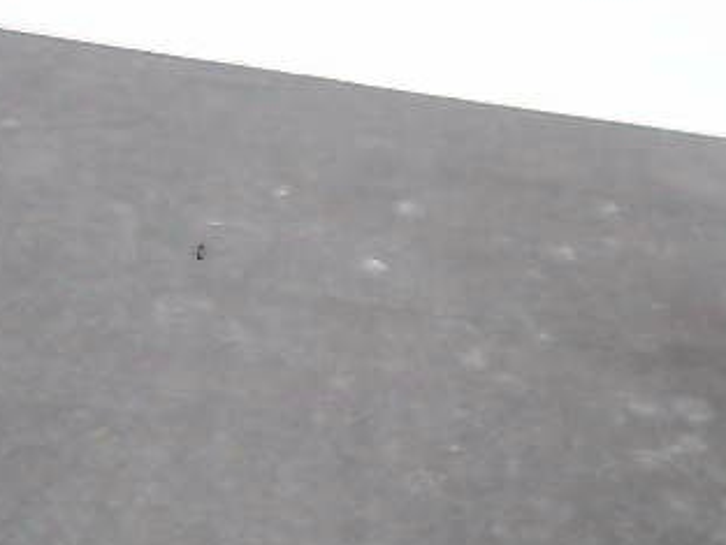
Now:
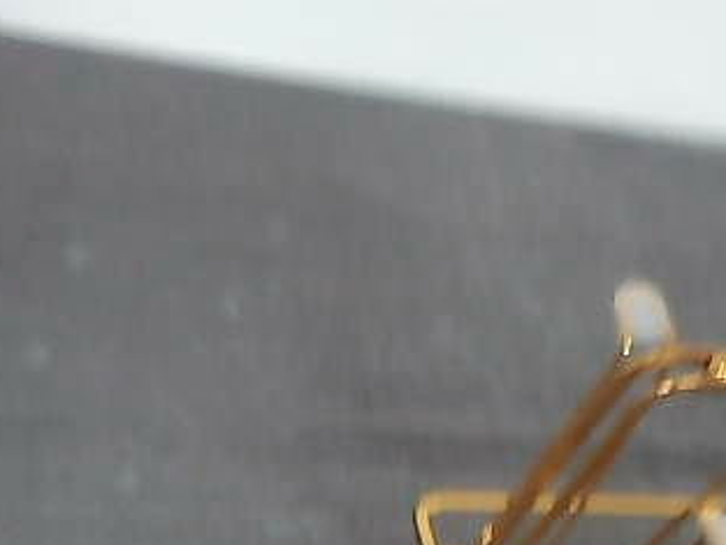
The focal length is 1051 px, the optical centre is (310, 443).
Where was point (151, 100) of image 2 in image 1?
[470, 128]
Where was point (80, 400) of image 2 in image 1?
[417, 297]
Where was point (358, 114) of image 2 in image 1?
[678, 149]
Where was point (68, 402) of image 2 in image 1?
[405, 298]
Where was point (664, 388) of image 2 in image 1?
out of view
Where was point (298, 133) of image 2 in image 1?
[618, 156]
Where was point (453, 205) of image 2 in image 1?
out of view
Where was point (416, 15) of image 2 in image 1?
out of view
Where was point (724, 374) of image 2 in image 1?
out of view
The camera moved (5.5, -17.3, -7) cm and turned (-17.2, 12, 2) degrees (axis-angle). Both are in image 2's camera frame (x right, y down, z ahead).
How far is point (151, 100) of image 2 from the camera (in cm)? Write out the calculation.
In image 1: (470, 128)
Lens distortion: small
Without the rotation = (470, 128) rotated by (17.2, -12, -2) degrees = (236, -261)
Disparity in y = -261 - 100 = -361 px
Pixels from centre = -261 - 443 = -704 px
Depth = (focal length * move down - pixels from centre * move ahead) / disparity = (1051 * (-17.3) - (-704) * (-7)) / (-361) = (-18182.3 - 4928) / (-361) = -23110.3 / (-361) = 64.0 cm
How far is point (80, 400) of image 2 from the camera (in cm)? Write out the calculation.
In image 1: (417, 297)
Lens distortion: small
Without the rotation = (417, 297) rotated by (17.2, -12, -2) degrees = (182, -51)
Disparity in y = -51 - 400 = -451 px
Pixels from centre = -51 - 443 = -494 px
Depth = (focal length * move down - pixels from centre * move ahead) / disparity = (1051 * (-17.3) - (-494) * (-7)) / (-451) = (-18182.3 - 3458) / (-451) = -21640.3 / (-451) = 48.0 cm
